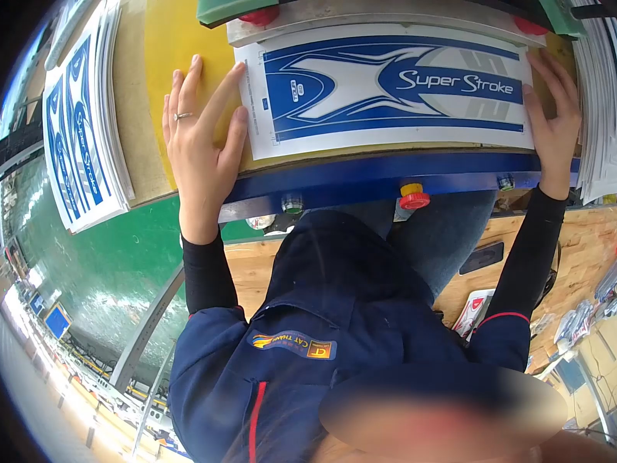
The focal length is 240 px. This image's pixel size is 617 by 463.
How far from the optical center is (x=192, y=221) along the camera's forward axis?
0.235 metres

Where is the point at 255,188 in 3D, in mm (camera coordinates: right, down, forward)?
(-70, -54, 298)

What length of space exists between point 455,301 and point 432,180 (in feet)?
1.844

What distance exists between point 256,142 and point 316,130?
0.059 m

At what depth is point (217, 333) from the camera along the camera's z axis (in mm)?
222

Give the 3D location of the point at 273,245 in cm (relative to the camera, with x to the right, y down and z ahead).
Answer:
(-9.2, 3.7, 61.0)

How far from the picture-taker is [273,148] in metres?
0.218

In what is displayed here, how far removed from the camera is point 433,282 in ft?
1.456

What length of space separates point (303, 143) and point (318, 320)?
0.177 meters

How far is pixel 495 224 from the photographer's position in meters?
0.506

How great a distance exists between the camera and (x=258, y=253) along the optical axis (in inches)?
24.66

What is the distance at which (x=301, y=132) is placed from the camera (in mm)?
209

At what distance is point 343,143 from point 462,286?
65.5 cm

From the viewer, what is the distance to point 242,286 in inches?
27.58

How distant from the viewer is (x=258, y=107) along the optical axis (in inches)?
7.86

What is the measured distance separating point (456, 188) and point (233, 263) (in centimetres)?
58.4

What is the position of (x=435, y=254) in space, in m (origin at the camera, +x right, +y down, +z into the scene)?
(0.263, 0.048, 0.441)

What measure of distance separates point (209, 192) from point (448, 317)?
32.35 inches
